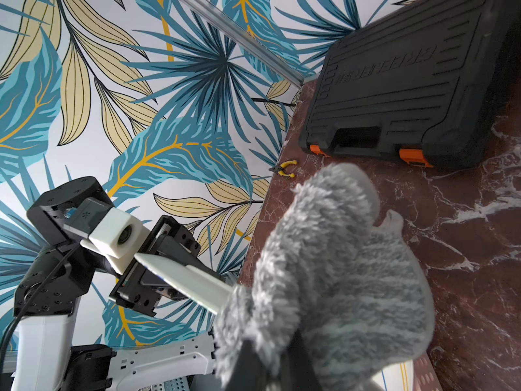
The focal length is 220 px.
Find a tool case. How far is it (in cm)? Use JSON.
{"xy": [403, 85], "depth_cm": 37.1}
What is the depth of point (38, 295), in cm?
26.3
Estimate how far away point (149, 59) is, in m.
0.602
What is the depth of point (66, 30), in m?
0.511
